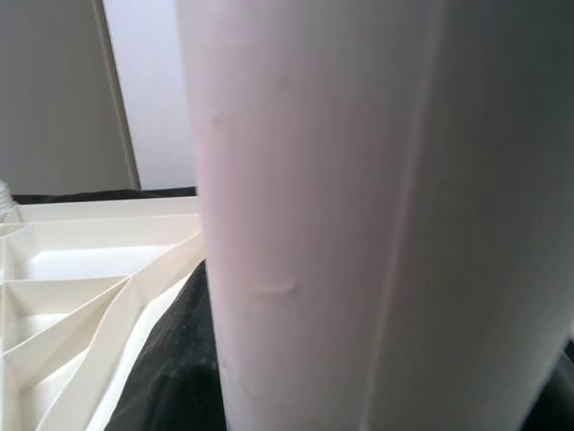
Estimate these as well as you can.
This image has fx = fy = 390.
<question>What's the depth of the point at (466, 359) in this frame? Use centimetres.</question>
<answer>6.0 cm.</answer>
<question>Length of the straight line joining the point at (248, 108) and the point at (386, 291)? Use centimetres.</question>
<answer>3.2 cm.</answer>
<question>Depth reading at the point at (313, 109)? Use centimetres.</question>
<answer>4.7 cm.</answer>
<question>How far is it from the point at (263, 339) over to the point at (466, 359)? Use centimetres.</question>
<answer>3.2 cm.</answer>
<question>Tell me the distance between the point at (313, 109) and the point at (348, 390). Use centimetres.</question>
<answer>4.5 cm.</answer>
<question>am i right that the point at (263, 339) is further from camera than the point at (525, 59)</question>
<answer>Yes.</answer>
